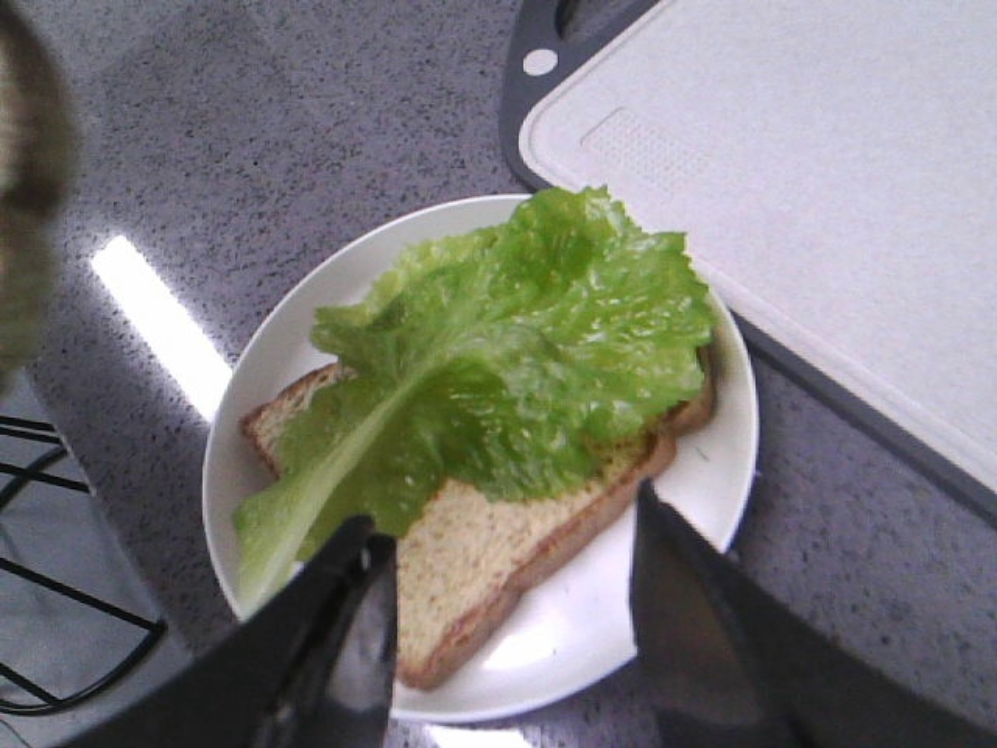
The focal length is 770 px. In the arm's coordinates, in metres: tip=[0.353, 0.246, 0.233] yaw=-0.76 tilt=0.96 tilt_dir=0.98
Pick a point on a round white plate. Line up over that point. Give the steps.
Round white plate: at (566, 638)
Where the gripper would land: (616, 703)
Offset right in the picture: about -0.012 m
Offset up in the picture: about 0.017 m
Picture right, in the arm's axes = (cos(yaw), sin(yaw)) = (cos(-0.76), sin(-0.76)) = (0.725, -0.689)
Picture up, in the arm's axes = (-sin(yaw), cos(yaw)) = (0.689, 0.725)
Move = offset right * picture right + offset up * picture up = -0.012 * (0.725, -0.689) + 0.017 * (0.689, 0.725) = (0.003, 0.021) m
Target = tip + move = (0.353, 0.246) + (0.003, 0.021) = (0.356, 0.267) m
Length of the move = sqrt(0.003^2 + 0.021^2) = 0.021 m
Already lined up (within 0.02 m)? 0.021 >= 0.02, so no
